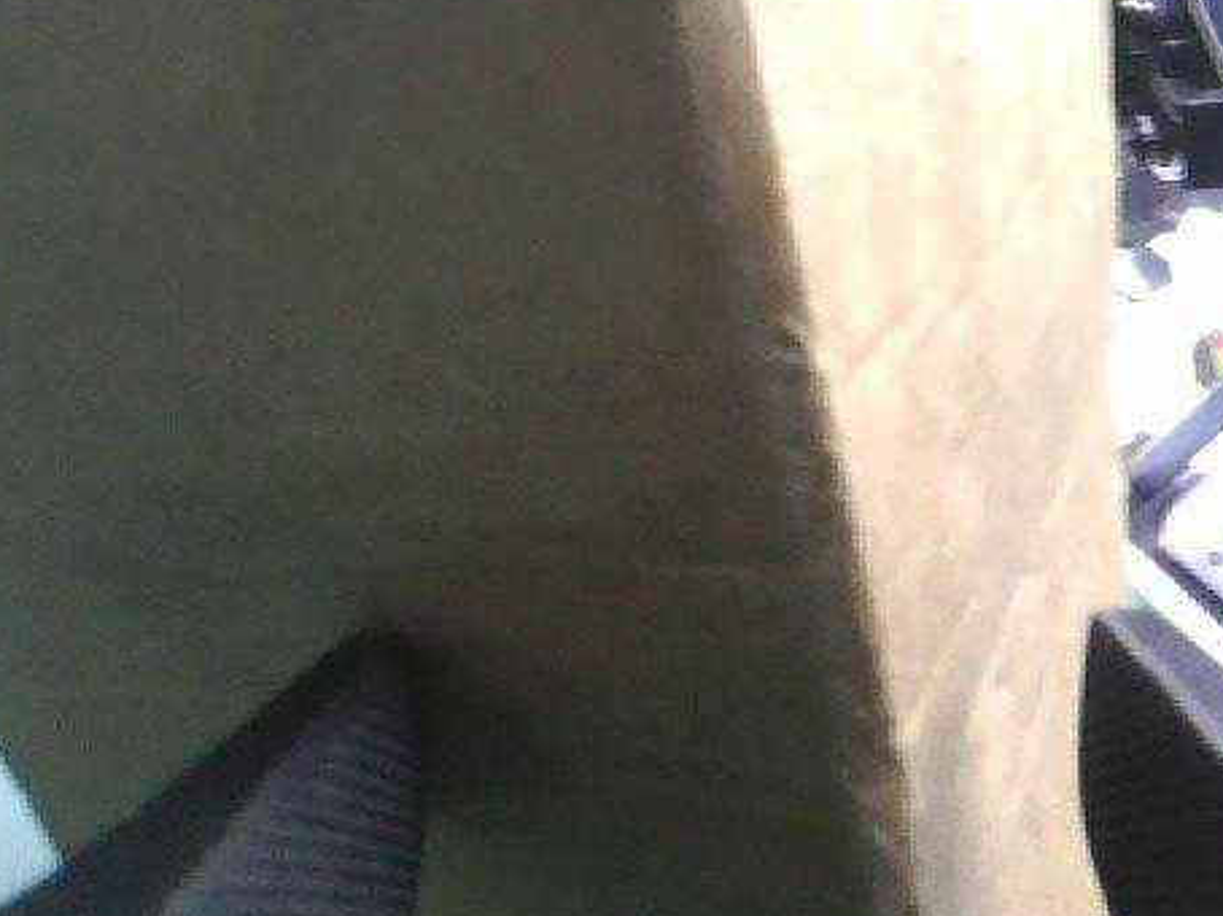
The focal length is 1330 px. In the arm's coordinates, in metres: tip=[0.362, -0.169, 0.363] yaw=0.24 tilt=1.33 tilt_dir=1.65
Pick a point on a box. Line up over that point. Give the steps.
Box: pixel (553, 276)
Where the gripper would land: (750, 716)
Error right in the image ≈ -0.036 m
Error up in the image ≈ 0.004 m
Image right, in the arm's axes = (cos(yaw), sin(yaw)) = (cos(0.24), sin(0.24)) = (0.971, 0.238)
Image up, in the arm's axes = (-sin(yaw), cos(yaw)) = (-0.238, 0.971)
Move = error right × image right + error up × image up = -0.036 × (0.971, 0.238) + 0.004 × (-0.238, 0.971) = (-0.036, -0.005) m
New position = tip + move = (0.362, -0.169) + (-0.036, -0.005) = (0.326, -0.174) m
Distance to move = √((-0.036)² + (-0.005)²) = 0.036 m
Already lined up (within 0.02 m)? 0.036 ≥ 0.02, so no
